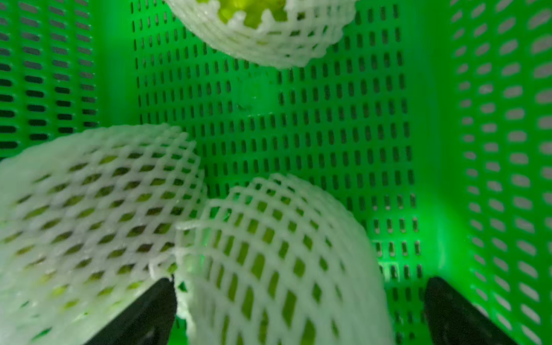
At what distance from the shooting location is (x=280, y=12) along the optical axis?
0.283ft

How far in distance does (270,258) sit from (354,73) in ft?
0.329

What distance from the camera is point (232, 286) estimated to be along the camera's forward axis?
0.306 feet

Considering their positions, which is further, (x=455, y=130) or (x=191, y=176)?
(x=191, y=176)

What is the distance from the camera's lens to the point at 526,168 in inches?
3.27

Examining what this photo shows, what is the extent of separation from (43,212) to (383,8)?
18.0 centimetres

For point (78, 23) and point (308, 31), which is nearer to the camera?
point (308, 31)

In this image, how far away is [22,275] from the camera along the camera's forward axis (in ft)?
0.331

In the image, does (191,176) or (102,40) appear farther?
(102,40)

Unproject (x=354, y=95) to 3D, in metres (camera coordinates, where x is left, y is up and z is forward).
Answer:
(-0.044, 0.040, 0.135)

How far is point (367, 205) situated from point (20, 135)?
0.188 meters

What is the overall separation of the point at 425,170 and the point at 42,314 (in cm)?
17.3

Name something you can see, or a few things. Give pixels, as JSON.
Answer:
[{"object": "netted apple", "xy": [283, 264]}]

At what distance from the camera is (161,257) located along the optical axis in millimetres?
125

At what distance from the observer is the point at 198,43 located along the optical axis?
159 mm

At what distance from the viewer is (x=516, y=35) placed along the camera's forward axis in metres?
0.078

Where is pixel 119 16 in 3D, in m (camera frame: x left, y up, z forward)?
(0.107, 0.101, 0.173)

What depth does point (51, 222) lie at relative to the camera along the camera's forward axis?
0.109 metres
